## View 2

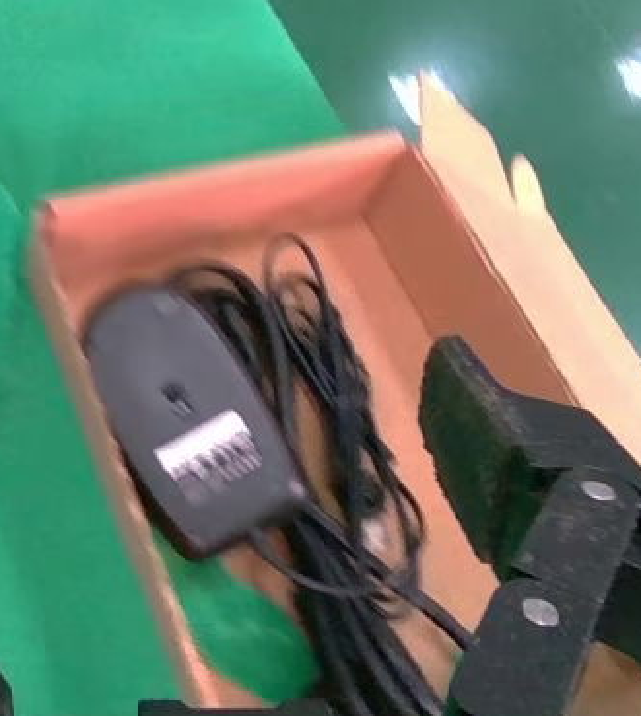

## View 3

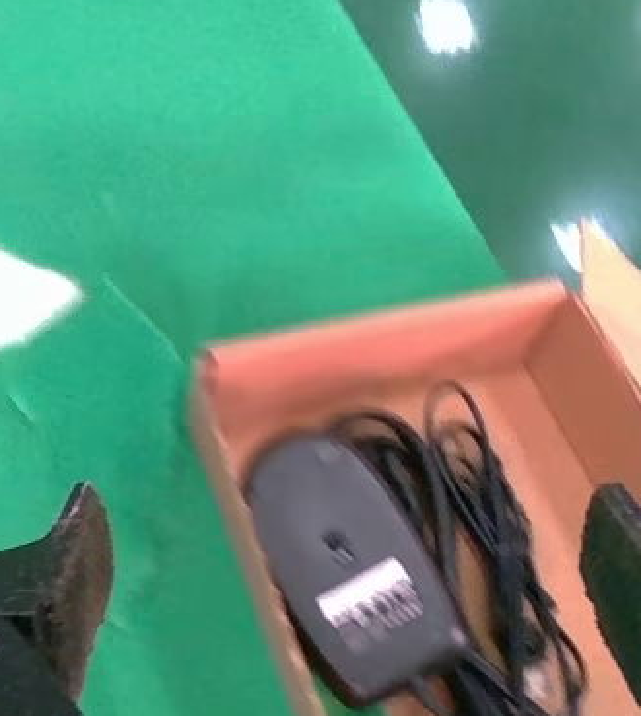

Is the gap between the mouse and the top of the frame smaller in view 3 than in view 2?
no
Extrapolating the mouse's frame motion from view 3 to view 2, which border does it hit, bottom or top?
top
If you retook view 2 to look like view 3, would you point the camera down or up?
up
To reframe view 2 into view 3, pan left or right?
left
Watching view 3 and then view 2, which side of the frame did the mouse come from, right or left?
right
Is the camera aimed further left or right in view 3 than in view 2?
left
